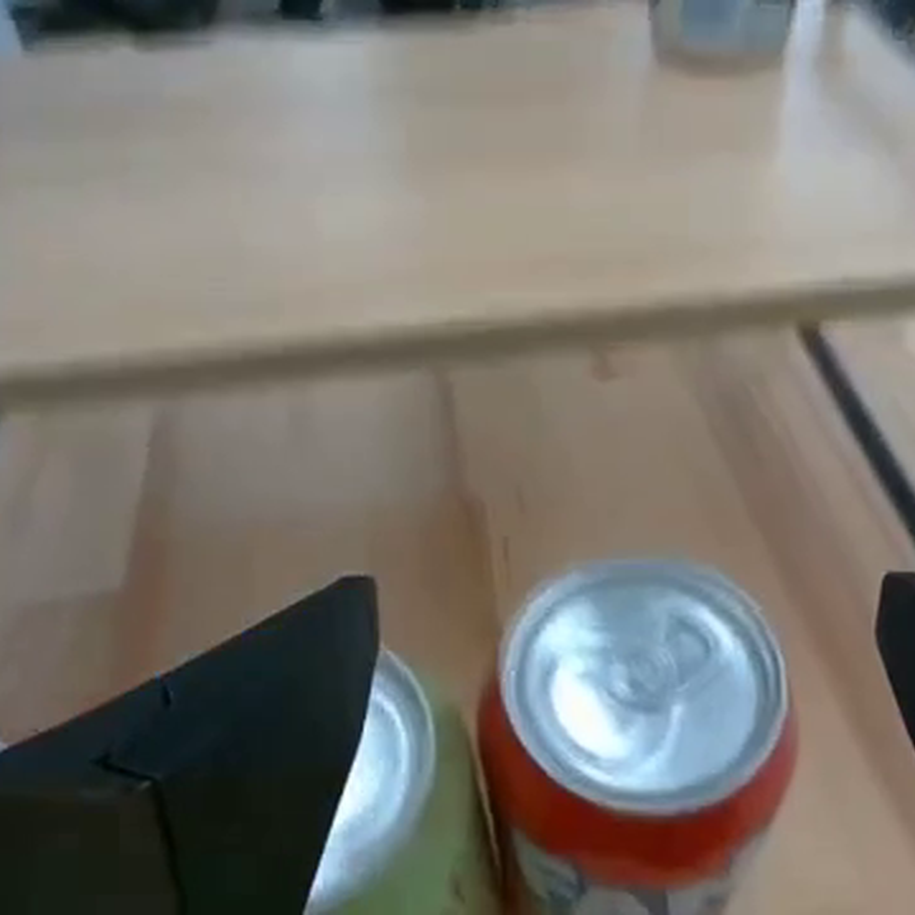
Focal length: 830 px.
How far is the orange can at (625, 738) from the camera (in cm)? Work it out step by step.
True size: about 6.0 cm
Endpoints: (479, 738), (794, 738)
Apparent size = 794 - 479 = 315 px
Distance = focal length * true size / apparent size = 830 * 6.0 / 315 = 15.8 cm
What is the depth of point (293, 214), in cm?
23.2
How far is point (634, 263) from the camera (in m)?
0.216
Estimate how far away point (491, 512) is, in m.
0.340
